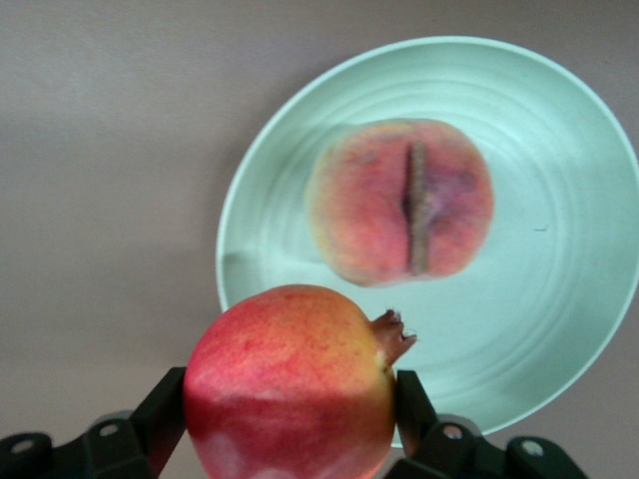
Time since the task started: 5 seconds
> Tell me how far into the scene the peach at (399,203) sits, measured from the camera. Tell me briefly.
14.5 cm.
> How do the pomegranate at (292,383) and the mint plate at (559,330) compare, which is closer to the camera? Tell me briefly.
The pomegranate is the nearer one.
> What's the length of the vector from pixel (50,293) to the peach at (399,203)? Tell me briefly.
Somewhere around 20.9 cm.
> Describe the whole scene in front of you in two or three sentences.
My black gripper has a red and yellow pomegranate between its fingers. Beyond it, a peach sits on a round mint-green plate, which rests on a plain greyish surface.
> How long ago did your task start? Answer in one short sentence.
My task started 5 seconds ago.
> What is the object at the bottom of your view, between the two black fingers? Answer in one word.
Pomegranate
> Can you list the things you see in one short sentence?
I see a pomegranate, a peach, a mint-green plate and my black gripper fingers.
